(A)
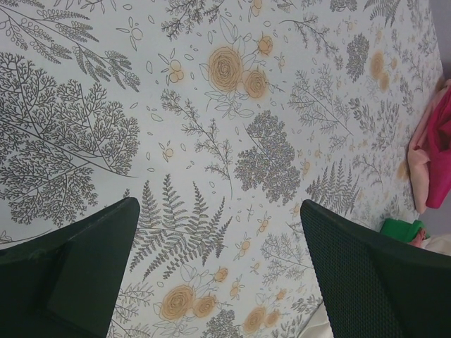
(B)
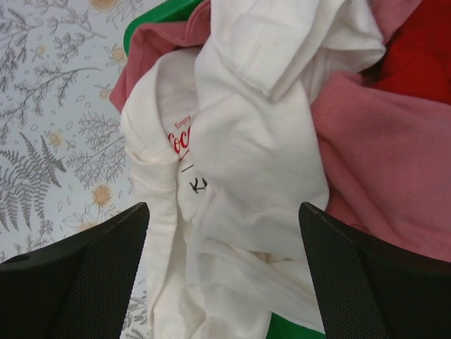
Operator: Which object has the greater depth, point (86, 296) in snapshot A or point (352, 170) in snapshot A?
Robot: point (352, 170) in snapshot A
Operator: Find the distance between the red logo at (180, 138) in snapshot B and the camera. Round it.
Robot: 19 centimetres or so.
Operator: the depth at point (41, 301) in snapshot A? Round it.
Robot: That's 7 centimetres.
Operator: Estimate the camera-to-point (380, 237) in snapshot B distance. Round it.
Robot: Somewhere near 16 centimetres.
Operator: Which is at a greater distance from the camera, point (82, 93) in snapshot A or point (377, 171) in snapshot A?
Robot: Point (377, 171) in snapshot A sits farther back.
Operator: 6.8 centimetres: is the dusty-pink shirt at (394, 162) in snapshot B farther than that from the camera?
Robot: Yes
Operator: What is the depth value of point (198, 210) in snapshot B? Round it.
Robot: Maybe 20 centimetres.
